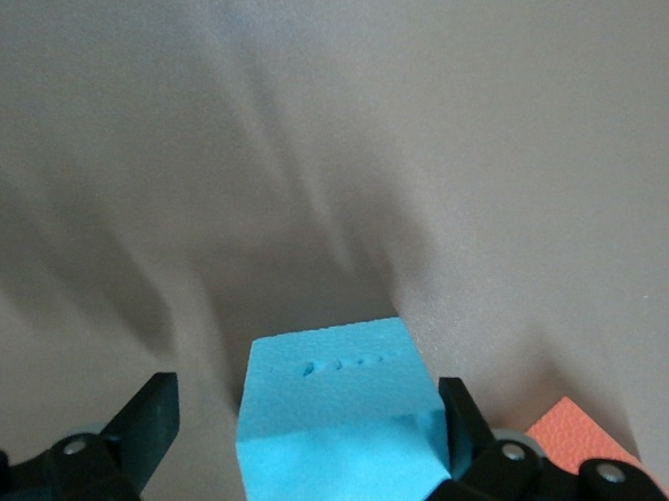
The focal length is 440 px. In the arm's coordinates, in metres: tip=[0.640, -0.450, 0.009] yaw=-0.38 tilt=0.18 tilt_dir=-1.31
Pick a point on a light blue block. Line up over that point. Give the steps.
Light blue block: at (341, 415)
Going straight down, the gripper lands at: (308, 399)
Gap right in the picture ≈ 0.008 m
Gap up in the picture ≈ 0.018 m (as if seen from straight overhead; perspective puts the point's pixel below the landing spot)
Picture right, in the arm's axes = (cos(yaw), sin(yaw)) = (cos(-0.38), sin(-0.38)) = (0.929, -0.371)
Picture up, in the arm's axes = (-sin(yaw), cos(yaw)) = (0.371, 0.929)
Move = gap right × picture right + gap up × picture up = 0.008 × (0.929, -0.371) + 0.018 × (0.371, 0.929) = (0.014, 0.014) m
Goal = tip + move = (0.640, -0.450) + (0.014, 0.014) = (0.654, -0.436) m
Distance to move = √(0.014² + 0.014²) = 0.01980 m
Lined up before moving (within 0.02 m)? 0.01980 < 0.02, so yes
